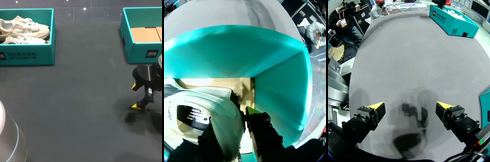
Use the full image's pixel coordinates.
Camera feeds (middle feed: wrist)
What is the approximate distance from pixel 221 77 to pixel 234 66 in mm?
78

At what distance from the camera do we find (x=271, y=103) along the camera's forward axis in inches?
3.54

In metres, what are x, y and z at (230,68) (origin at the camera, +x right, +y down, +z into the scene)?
(-0.018, -0.016, 0.087)

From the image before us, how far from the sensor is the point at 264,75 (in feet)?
0.363

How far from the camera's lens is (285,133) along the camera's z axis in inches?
2.00

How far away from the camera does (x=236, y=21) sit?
0.173 meters

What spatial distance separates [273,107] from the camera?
0.085 metres

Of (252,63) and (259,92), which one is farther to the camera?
(259,92)

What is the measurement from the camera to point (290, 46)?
0.123 feet

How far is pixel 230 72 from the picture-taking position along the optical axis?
0.105 m

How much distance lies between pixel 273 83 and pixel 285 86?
23mm

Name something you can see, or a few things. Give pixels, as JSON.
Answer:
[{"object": "white shoe", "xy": [188, 112]}]

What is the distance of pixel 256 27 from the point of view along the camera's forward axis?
1.11 inches

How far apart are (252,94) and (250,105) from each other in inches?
1.13

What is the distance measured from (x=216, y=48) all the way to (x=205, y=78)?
127 millimetres

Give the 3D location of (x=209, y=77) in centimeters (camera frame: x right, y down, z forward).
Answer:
(-7.6, -0.8, 14.1)

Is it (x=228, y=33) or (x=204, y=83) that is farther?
(x=204, y=83)

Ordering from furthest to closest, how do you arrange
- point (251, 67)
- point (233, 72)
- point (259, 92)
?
1. point (259, 92)
2. point (233, 72)
3. point (251, 67)
